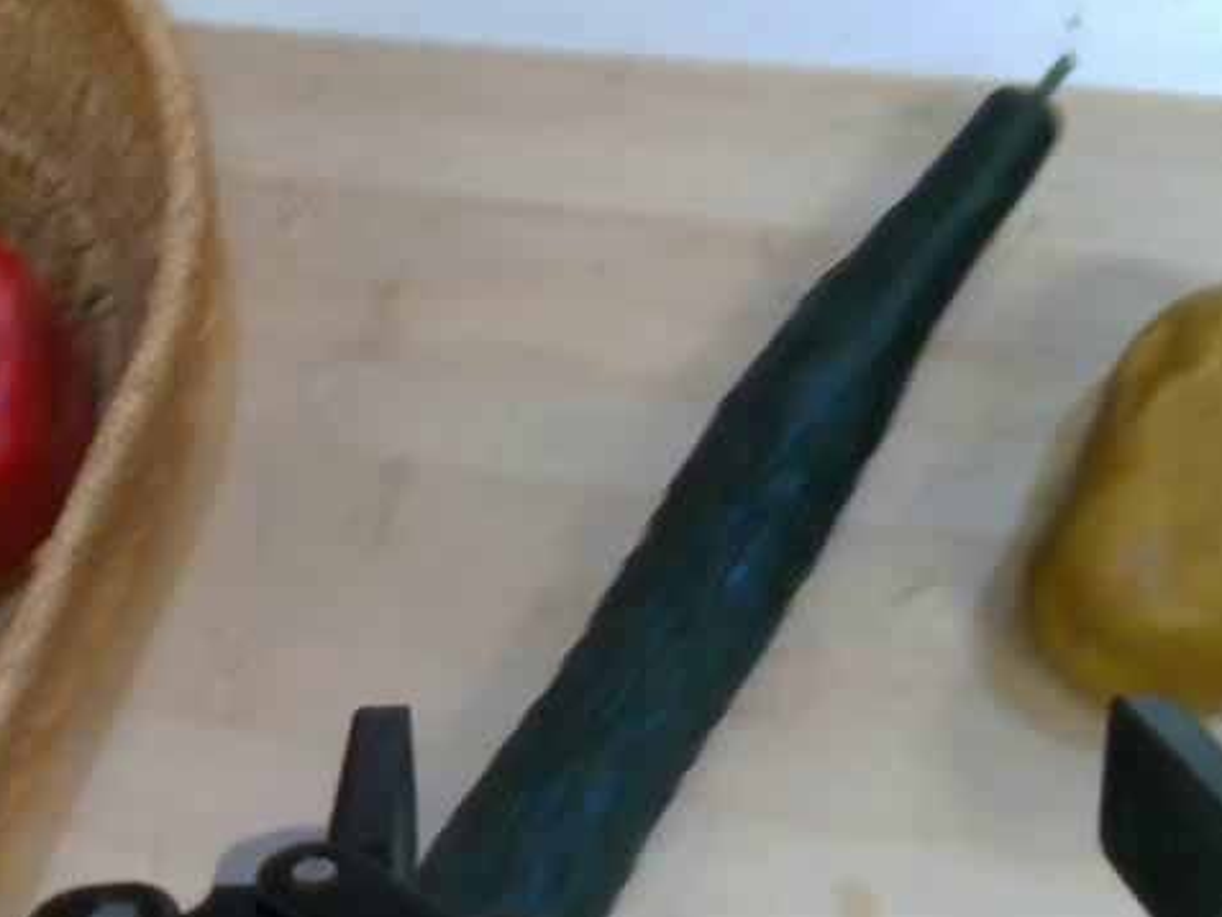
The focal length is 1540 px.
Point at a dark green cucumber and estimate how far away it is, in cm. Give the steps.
Position in the image: (544, 841)
Endpoints: (696, 444), (829, 531)
Size in the image = √((829 - 696)² + (531 - 444)²) = 159 px
True size ≈ 3.4 cm
Depth = focal length · true size / size in the image = 1540 · 3.4 / 159 = 32.9 cm
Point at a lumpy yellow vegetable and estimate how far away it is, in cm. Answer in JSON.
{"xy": [1154, 585], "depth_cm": 29.3}
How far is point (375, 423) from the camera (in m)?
0.395
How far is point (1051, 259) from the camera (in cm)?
37.6
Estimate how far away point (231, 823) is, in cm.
35.9
